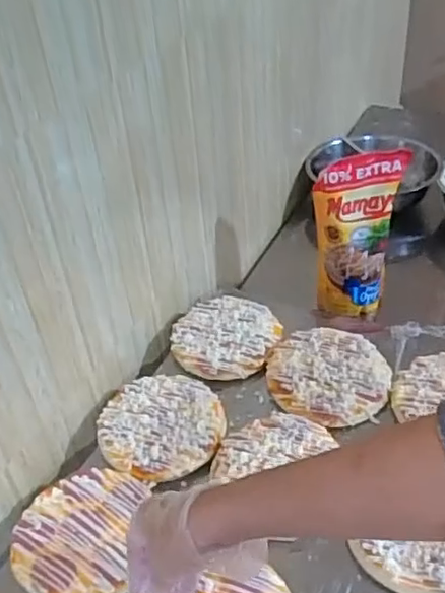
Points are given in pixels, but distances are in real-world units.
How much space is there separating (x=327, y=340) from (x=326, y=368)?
1.95 inches

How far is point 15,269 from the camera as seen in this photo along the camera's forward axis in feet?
1.940

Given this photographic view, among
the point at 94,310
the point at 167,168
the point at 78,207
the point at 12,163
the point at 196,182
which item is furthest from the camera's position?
the point at 196,182

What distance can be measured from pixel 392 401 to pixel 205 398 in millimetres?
225

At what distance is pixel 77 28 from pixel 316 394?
1.530ft

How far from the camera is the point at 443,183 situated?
4.015 ft

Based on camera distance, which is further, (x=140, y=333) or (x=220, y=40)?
(x=220, y=40)

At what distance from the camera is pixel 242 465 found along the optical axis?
2.171 feet

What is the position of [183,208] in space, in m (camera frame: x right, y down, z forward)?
(-0.054, -0.121, 0.865)

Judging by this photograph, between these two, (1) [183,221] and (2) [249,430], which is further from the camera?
(1) [183,221]

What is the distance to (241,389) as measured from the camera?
0.784 m

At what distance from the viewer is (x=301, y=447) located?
2.206ft

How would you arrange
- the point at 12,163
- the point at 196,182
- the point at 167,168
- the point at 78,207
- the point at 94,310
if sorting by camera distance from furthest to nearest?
1. the point at 196,182
2. the point at 167,168
3. the point at 94,310
4. the point at 78,207
5. the point at 12,163

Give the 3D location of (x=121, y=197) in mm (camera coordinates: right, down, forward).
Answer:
(-118, -115, 730)

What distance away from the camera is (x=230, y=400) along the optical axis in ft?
2.542

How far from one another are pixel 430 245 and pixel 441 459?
875 millimetres

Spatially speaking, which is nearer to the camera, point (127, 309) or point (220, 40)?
point (127, 309)

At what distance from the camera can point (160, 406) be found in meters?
0.738

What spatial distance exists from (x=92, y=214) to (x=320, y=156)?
76.1 cm

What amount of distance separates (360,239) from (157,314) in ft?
1.052

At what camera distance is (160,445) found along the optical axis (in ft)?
2.263

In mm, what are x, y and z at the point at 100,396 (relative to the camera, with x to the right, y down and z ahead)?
(-155, 127, 773)

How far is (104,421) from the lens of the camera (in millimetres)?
722
